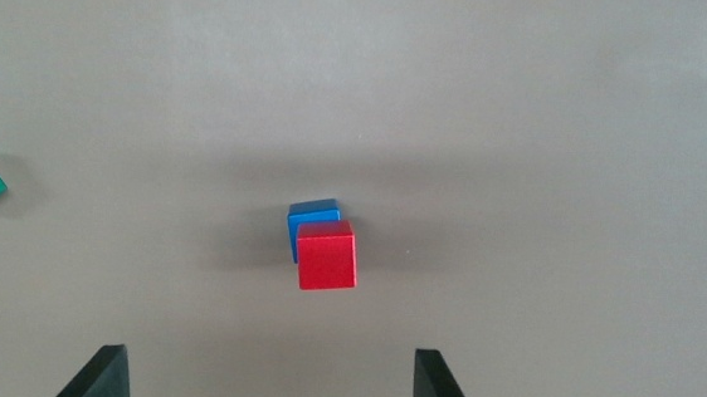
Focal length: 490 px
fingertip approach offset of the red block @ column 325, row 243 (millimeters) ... 248
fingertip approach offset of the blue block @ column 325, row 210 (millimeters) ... 304
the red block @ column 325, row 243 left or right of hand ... right
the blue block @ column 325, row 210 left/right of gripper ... right
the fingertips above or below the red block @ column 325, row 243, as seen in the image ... below
